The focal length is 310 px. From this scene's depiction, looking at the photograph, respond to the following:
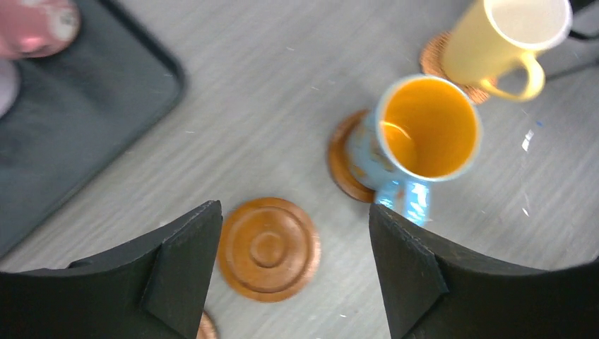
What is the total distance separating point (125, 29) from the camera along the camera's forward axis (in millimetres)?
353

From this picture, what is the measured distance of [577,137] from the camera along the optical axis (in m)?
0.39

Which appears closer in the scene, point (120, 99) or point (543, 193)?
point (120, 99)

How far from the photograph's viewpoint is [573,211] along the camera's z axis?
14.59 inches

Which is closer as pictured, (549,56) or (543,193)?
(543,193)

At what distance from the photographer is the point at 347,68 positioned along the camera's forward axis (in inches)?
14.67

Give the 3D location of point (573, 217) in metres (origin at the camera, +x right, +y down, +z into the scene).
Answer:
(0.337, 0.056, 0.370)

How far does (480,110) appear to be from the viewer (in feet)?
1.25

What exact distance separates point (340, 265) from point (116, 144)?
28.1 cm

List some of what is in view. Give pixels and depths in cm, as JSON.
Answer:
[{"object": "round brown wooden coaster", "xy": [341, 164], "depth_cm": 34.5}]

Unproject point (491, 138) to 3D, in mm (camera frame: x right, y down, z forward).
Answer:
(240, -42, 376)

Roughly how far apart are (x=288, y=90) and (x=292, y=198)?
5.03 inches

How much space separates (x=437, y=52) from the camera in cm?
38.0

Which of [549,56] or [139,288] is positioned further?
[549,56]

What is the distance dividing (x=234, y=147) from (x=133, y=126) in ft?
0.38

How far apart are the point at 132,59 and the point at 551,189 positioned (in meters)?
0.53

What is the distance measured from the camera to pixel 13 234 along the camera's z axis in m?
0.31

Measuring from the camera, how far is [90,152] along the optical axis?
1.084 feet
